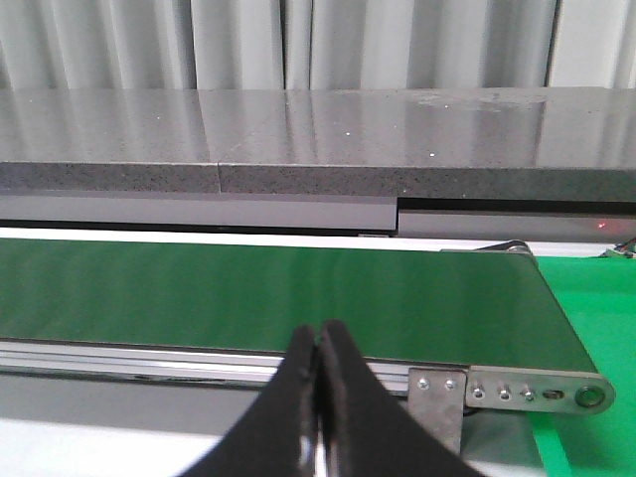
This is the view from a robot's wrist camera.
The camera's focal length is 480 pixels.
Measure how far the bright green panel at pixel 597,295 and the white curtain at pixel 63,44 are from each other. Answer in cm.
127.0
